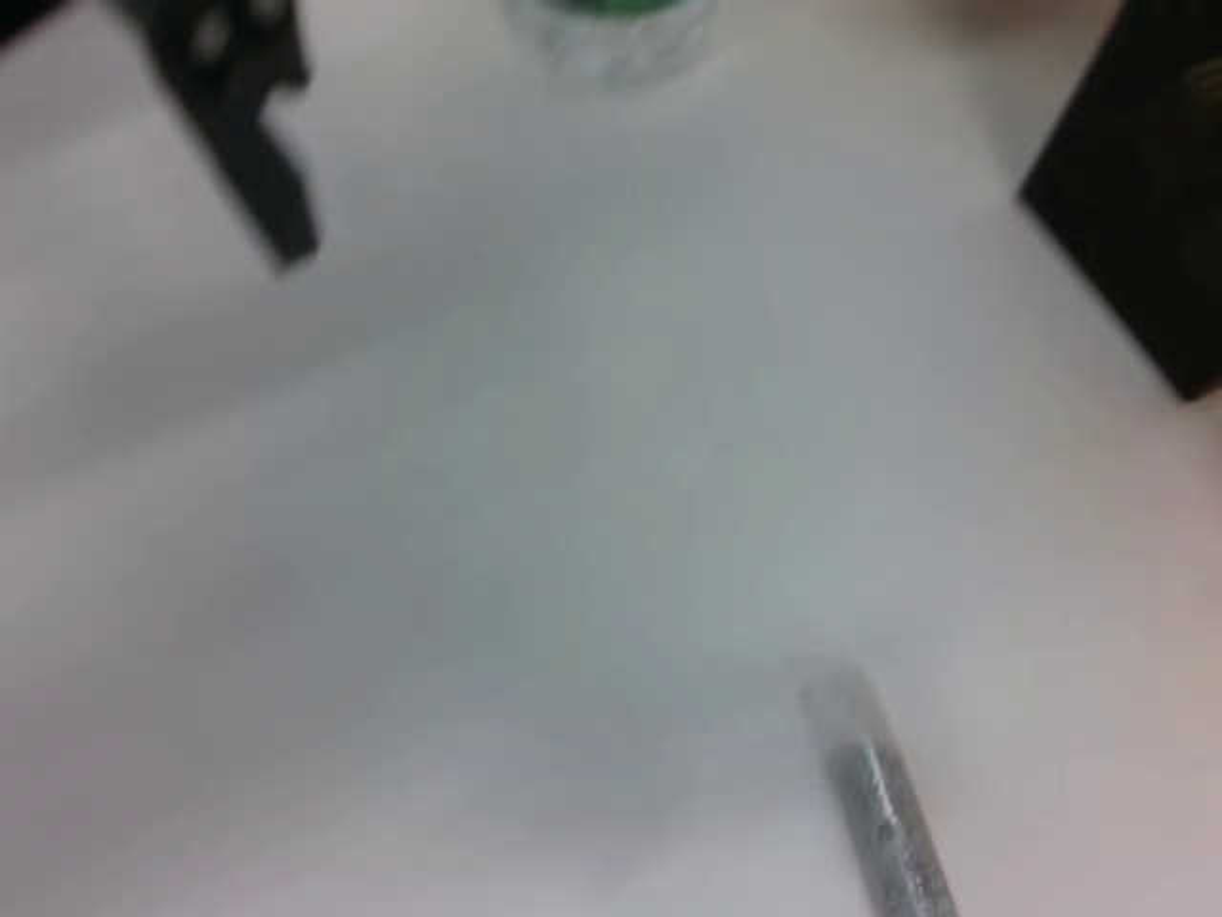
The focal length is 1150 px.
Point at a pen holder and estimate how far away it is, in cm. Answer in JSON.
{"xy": [1146, 232], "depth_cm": 27.0}
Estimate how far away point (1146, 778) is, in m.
0.26
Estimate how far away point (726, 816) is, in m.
0.25
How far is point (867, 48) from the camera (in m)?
0.33
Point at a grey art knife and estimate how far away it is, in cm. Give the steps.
Position in the image: (879, 803)
Opposite edges: (842, 810), (912, 784)
Size in the image = √((912 - 842)² + (810 - 784)²) = 75 px
Actual size ≈ 1.6 cm
Distance = focal length · actual size / size in the image = 1150 · 1.6 / 75 = 24.5 cm
